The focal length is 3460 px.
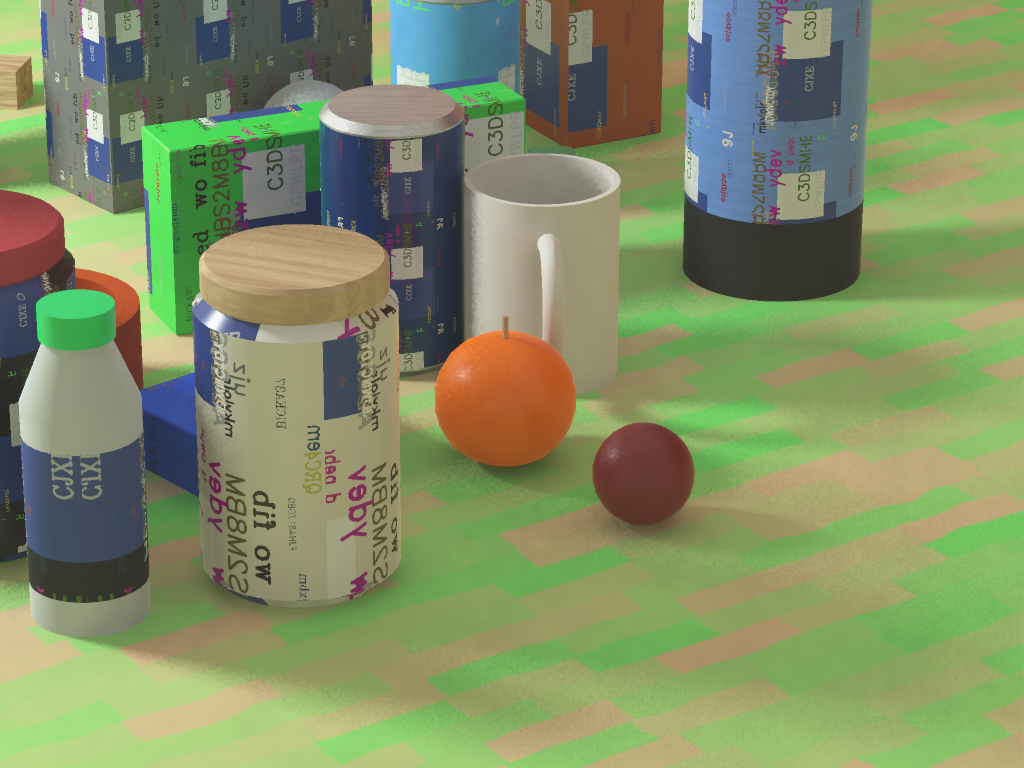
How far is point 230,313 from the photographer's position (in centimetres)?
133.1

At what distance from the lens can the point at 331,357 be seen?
4.362 ft

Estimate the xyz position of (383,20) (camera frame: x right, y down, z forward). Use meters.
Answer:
(-0.078, -0.220, 2.089)

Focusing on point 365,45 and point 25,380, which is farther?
point 365,45

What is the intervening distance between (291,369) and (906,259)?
1.614 ft

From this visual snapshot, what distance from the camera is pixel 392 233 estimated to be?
5.107ft

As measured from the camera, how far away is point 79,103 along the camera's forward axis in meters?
1.780

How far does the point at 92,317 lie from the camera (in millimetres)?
1310

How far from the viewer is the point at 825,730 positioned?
1.285 meters

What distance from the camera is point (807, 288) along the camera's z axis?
167.5cm

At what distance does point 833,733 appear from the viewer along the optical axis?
1.283m

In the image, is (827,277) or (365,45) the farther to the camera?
(365,45)

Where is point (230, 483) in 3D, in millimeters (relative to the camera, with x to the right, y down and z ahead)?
(-111, 39, 1357)

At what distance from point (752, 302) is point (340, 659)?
16.20 inches

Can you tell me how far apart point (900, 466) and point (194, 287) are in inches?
13.85

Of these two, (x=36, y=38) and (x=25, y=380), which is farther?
(x=36, y=38)

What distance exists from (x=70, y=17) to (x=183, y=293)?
213 mm
